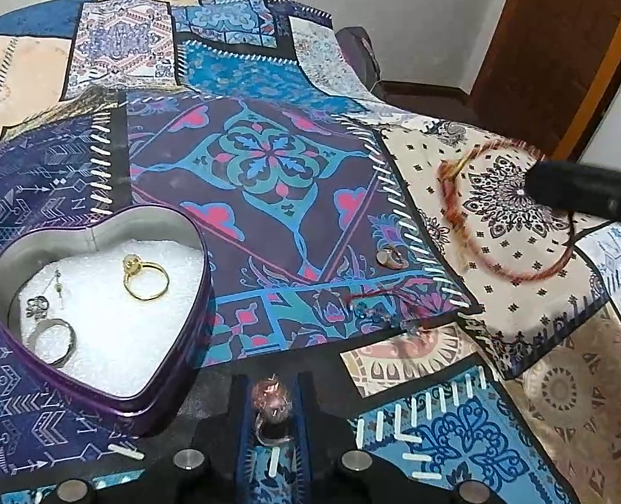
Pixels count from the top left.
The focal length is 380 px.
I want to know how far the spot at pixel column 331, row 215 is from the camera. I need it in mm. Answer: I'd say 246 millimetres.
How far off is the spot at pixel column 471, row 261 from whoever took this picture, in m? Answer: The camera is 0.267 metres from the spot at pixel column 471, row 261.
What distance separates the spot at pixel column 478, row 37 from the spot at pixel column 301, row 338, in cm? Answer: That's roughly 229.3 centimetres.
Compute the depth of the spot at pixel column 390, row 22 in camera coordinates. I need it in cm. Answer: That's 155.4 centimetres.
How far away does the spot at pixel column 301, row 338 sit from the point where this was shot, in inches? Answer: I'd estimate 7.2 inches.
